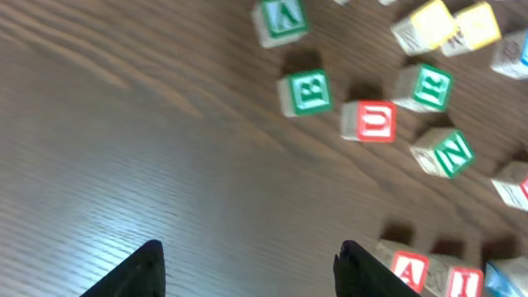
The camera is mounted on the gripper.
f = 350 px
Q1. From the camera's view, which side of the block at (441, 149) should I push, right or left, to slide it away from the wooden cube at (525, 184)?
A1. right

Q2. Which horizontal direction in the image must a gripper holding the block at (441, 149) go to deliver it to the wooden cube at (525, 184), right or left?
A2. right

